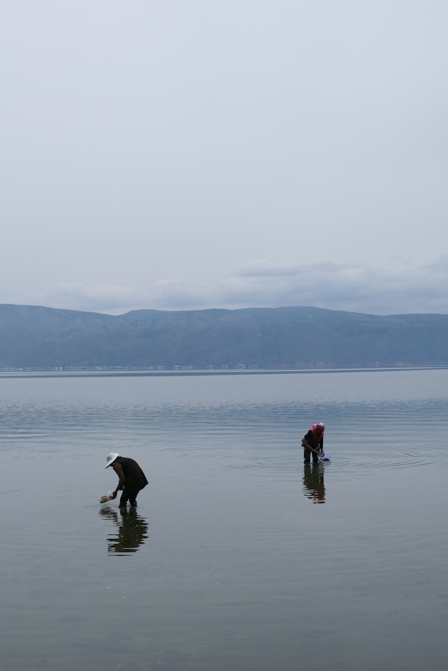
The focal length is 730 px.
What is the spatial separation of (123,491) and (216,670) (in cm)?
1044

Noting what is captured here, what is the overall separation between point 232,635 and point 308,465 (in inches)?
674

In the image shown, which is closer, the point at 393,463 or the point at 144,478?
the point at 144,478

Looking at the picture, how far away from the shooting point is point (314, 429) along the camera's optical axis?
88.3ft

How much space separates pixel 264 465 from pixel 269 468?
915 mm

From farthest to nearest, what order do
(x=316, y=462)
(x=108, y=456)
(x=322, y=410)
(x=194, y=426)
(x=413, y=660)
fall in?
(x=322, y=410) > (x=194, y=426) > (x=316, y=462) > (x=108, y=456) > (x=413, y=660)

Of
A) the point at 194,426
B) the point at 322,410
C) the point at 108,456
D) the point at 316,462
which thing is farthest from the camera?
the point at 322,410

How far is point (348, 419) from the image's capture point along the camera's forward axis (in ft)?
171

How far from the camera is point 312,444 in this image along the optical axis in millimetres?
27001

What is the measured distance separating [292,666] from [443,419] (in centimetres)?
4506

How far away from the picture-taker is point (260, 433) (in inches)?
1654

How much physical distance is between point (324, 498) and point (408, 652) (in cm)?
1097

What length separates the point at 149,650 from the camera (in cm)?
897

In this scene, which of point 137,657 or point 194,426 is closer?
point 137,657

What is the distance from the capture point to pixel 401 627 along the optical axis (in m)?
9.57

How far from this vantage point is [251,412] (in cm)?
6368

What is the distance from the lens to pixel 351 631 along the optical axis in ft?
31.0

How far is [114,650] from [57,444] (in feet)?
95.2

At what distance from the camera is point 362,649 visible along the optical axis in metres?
8.89

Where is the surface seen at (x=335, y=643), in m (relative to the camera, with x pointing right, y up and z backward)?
(1.37, -3.82, -9.09)

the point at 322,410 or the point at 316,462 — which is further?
the point at 322,410

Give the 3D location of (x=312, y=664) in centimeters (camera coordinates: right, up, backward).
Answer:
(102, -381, -848)

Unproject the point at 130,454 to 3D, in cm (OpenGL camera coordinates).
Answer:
(-408, -521, -3196)
